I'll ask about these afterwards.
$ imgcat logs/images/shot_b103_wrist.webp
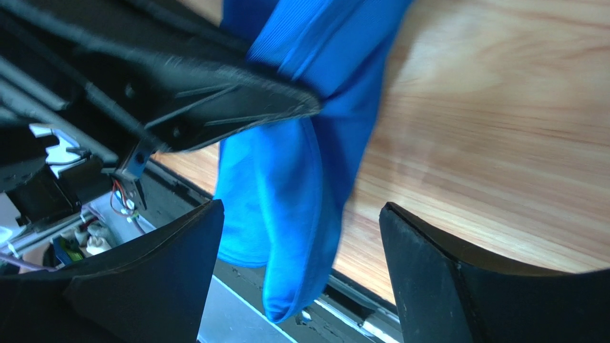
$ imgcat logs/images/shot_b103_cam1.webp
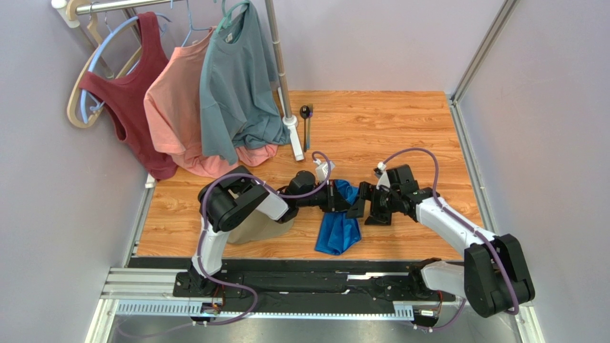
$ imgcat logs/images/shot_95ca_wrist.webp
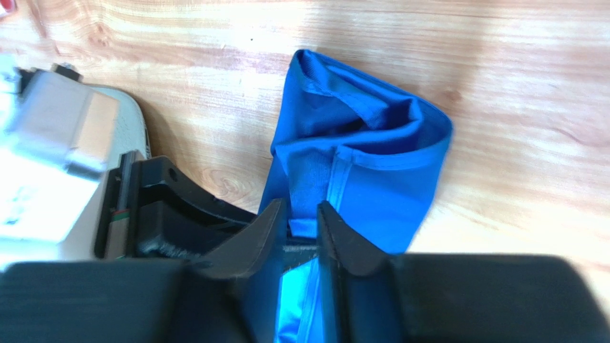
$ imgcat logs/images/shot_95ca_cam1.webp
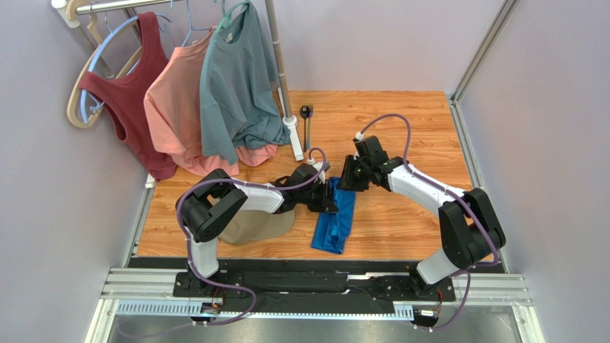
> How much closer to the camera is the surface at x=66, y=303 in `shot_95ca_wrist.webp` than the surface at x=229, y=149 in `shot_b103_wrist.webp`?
19.8 centimeters
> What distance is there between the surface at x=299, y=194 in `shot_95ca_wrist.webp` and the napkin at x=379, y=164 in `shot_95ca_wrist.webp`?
approximately 5.8 centimeters
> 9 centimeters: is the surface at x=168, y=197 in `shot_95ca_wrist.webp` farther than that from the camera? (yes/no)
yes
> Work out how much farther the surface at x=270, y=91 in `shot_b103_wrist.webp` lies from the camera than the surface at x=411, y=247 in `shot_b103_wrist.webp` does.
approximately 2.6 centimeters
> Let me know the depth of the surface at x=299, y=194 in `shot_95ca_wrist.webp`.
approximately 19.7 centimeters
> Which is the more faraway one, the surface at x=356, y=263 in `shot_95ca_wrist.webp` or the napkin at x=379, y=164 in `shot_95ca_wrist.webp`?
the napkin at x=379, y=164 in `shot_95ca_wrist.webp`
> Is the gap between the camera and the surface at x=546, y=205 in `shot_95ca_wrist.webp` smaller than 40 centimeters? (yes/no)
yes
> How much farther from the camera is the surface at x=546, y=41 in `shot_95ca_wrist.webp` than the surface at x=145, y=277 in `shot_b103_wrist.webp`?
5.3 centimeters
